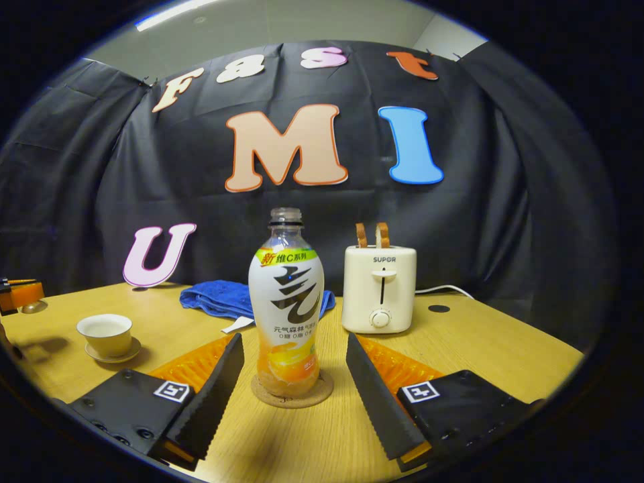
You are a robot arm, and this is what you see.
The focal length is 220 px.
> What is the depth value of pixel [331, 371]?
A: 0.151 m
B: 0.408 m
C: 0.248 m
C
> What is the depth value of the round coaster at [265, 400]?
A: 0.171 m
B: 0.707 m
C: 0.348 m
A
> What is the depth value of the cream toaster at [380, 288]?
A: 1.174 m
B: 0.793 m
C: 0.535 m
D: 0.361 m
D
